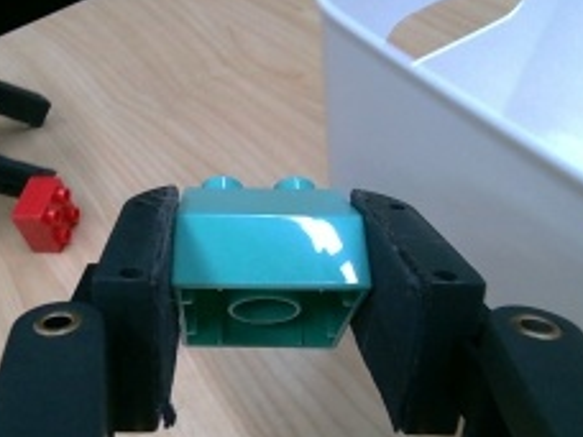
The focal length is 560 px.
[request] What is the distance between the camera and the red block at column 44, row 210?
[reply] 0.302 metres or so.
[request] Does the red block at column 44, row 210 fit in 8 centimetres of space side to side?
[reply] Yes
